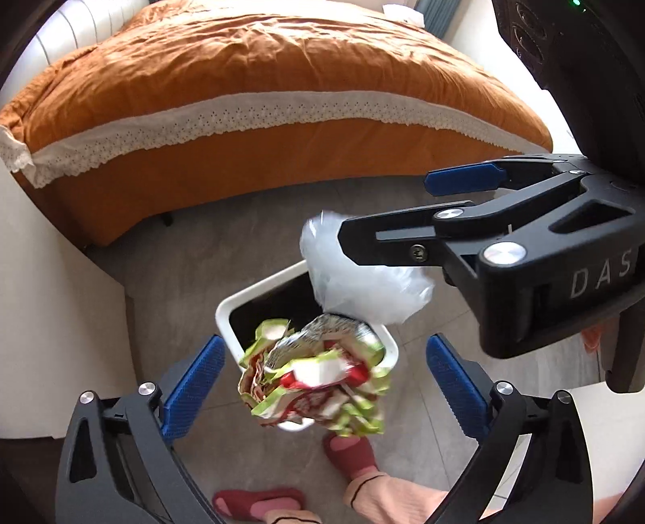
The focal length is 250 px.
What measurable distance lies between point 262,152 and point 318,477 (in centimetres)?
80.2

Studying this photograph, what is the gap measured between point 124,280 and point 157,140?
0.453 metres

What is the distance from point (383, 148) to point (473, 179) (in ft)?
1.810

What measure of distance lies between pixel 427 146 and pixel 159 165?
694 mm

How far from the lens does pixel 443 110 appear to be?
481 millimetres

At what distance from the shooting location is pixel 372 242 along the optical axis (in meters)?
0.085

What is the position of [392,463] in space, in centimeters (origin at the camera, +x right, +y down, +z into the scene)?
(19.2, 53.7, 51.2)

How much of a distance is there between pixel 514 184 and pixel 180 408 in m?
0.183

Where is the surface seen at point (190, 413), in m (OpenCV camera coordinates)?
(-0.049, 0.054, 0.072)

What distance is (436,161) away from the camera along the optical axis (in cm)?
70.3

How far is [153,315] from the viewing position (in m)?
0.552

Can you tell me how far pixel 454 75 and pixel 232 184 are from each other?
2.123 feet

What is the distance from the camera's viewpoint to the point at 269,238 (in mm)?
713

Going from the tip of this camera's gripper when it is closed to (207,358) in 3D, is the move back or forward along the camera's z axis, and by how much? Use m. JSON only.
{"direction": "back", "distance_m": 0.039}

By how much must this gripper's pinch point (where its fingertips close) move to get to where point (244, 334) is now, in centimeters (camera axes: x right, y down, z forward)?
(-11.4, 6.1, 21.2)

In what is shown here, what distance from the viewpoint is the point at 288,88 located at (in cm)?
35.8

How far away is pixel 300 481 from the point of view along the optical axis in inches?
18.05

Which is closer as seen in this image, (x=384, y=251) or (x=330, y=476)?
(x=384, y=251)

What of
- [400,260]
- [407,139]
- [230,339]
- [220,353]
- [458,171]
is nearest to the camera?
[400,260]

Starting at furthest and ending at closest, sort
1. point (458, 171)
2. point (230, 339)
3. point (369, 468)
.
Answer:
point (369, 468) > point (230, 339) > point (458, 171)

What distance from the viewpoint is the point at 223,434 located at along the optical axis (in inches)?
18.77

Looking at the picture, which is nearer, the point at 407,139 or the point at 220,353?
the point at 220,353

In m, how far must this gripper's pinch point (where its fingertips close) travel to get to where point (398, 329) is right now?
0.605

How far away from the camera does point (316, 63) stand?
334 millimetres

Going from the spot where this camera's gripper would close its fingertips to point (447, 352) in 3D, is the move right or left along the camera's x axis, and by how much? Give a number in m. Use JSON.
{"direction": "right", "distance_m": 0.053}

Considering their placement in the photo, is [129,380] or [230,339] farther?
[129,380]

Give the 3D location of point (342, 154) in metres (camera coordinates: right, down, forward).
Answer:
(0.049, -0.293, 0.582)
